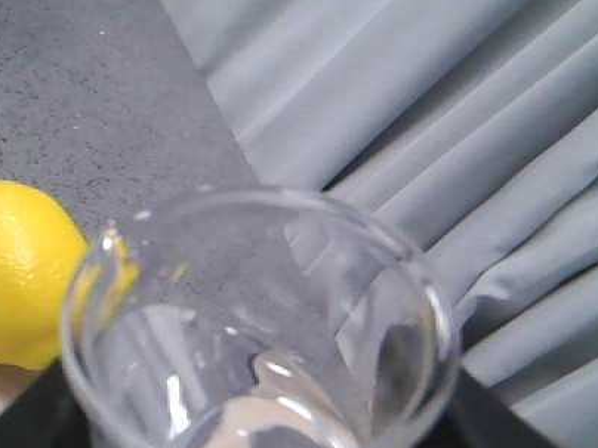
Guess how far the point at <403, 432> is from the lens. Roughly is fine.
8 cm
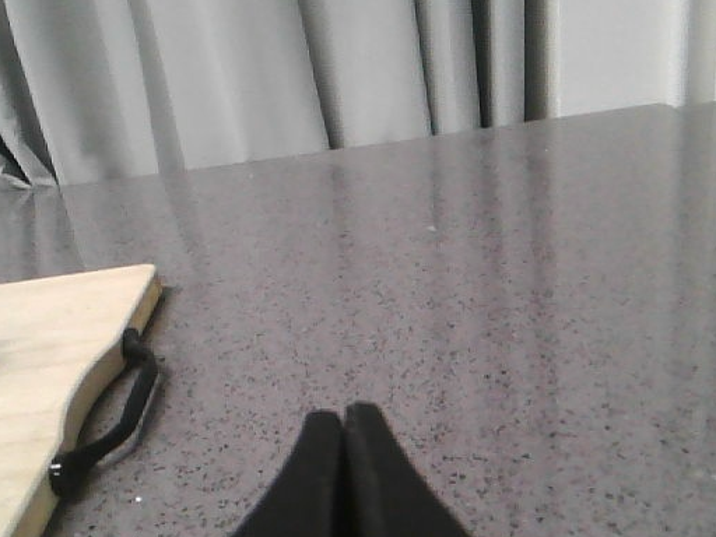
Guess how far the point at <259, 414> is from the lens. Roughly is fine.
29 cm
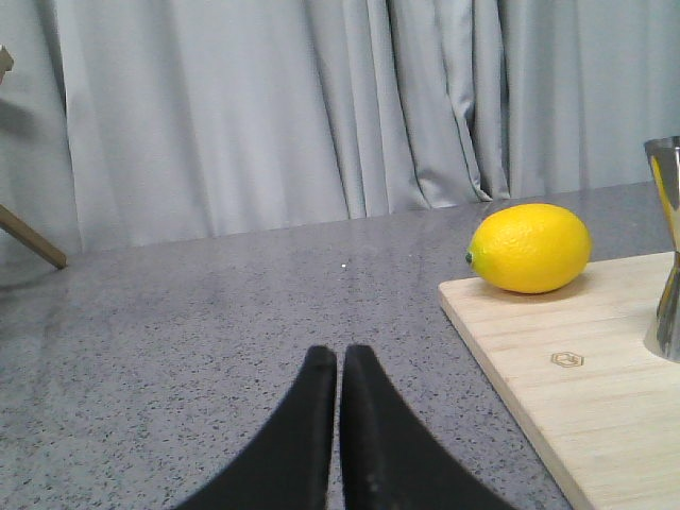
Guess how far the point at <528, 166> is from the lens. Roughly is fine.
74 cm
